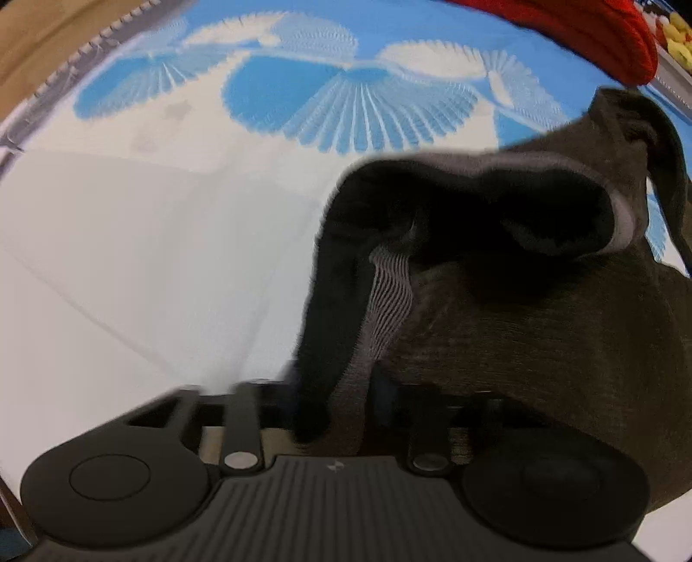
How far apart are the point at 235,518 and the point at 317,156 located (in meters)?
0.239

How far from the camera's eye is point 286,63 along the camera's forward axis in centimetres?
28.8

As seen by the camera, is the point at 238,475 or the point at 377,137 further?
the point at 377,137

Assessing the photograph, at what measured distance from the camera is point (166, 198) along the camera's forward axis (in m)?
0.217

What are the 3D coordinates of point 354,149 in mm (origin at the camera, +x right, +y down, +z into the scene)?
(14, -111, 239)

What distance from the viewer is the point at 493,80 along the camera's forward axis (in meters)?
0.300

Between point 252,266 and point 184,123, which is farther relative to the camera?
point 184,123

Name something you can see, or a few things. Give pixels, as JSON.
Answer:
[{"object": "red folded garment", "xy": [575, 33]}]

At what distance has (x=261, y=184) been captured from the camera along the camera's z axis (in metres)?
0.223

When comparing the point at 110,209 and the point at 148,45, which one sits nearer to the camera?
the point at 110,209

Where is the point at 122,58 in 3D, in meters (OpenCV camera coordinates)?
(-0.333, -0.358, 0.316)

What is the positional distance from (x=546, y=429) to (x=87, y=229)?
0.310 metres

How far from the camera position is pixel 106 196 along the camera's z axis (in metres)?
0.218

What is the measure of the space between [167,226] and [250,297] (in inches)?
3.46

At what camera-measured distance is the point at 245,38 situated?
31.6 centimetres

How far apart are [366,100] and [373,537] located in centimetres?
31.3

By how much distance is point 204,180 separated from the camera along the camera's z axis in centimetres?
22.4

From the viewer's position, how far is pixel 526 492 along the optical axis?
0.148 feet
